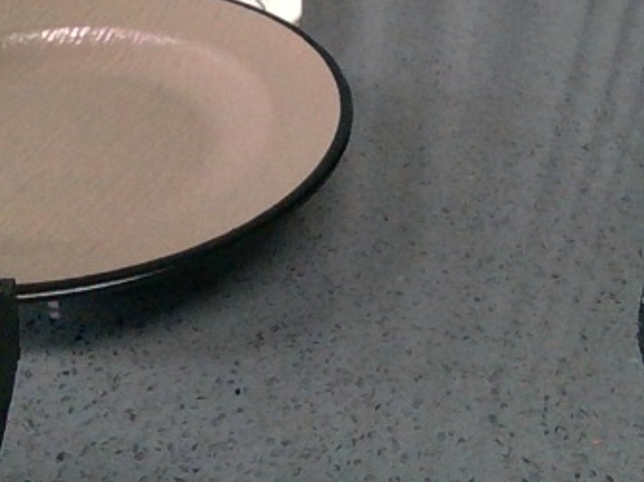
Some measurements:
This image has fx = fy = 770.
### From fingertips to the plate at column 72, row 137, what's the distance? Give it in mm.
The gap is 237 millimeters.

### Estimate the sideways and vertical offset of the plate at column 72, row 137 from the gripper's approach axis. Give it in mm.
Move the gripper 84 millimeters left and 94 millimeters down.

